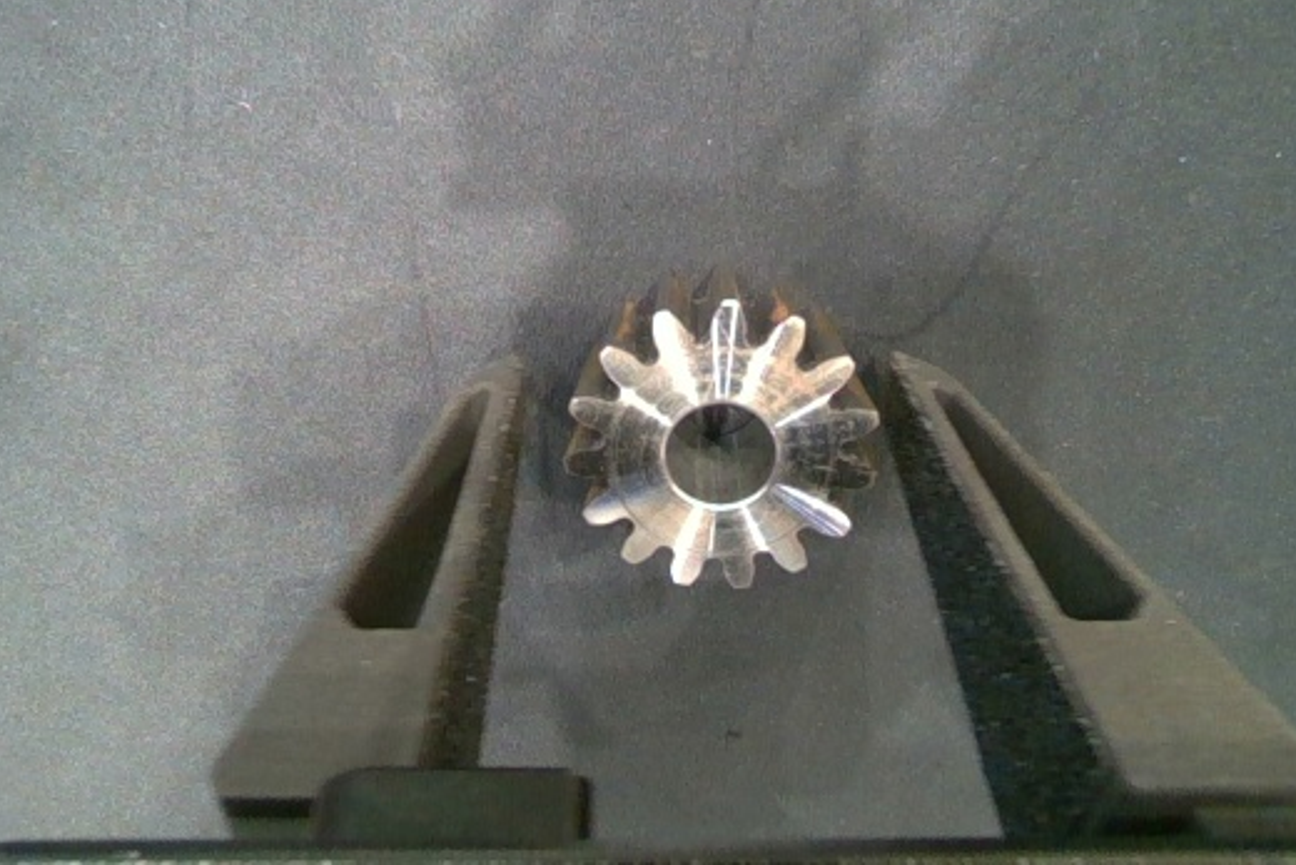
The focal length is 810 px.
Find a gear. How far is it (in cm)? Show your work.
Location: (714, 452)
Opposite edges: (629, 350), (805, 526)
Size in the image = √((805 - 629)² + (526 - 350)²) = 249 px
True size ≈ 3.3 cm
Distance = focal length × true size / size in the image = 810 × 3.3 / 249 = 10.7 cm
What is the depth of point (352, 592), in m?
0.081
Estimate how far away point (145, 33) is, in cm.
11.6
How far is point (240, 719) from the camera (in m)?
0.164
